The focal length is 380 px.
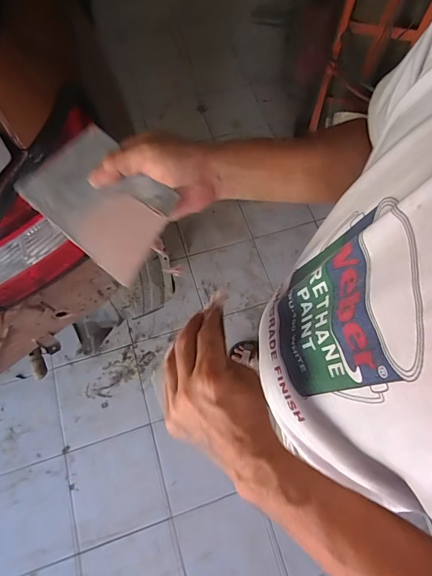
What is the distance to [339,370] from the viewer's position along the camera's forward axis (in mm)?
308

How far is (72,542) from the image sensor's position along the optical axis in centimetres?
123.7

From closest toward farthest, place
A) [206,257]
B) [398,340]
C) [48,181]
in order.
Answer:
1. [398,340]
2. [48,181]
3. [206,257]

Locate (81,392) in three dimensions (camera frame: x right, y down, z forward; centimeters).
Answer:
(-48.3, 37.4, 140.9)

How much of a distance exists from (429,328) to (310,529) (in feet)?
0.689

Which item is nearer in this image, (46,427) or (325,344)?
(325,344)

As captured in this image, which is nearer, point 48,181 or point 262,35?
point 48,181

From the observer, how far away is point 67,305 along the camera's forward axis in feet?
3.344

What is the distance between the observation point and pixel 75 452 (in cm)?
133.1

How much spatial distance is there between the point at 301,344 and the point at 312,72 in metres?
1.967

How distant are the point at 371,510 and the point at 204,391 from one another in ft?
0.577

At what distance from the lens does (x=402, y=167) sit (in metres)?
0.265

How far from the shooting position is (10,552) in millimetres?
1230

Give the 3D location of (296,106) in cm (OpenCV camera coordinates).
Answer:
(42.3, -95.7, 192.4)

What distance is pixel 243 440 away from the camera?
333 millimetres

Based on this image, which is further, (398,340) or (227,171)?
(227,171)

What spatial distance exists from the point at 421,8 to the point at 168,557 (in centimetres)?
186.6

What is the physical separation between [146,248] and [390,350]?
22.8cm

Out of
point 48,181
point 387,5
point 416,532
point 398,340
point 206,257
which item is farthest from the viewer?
point 206,257

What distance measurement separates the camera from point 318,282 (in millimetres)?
341

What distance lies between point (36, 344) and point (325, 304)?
3.286 feet

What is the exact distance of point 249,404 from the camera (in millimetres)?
341

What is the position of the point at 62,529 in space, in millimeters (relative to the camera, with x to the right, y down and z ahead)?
(-479, 758, 1250)
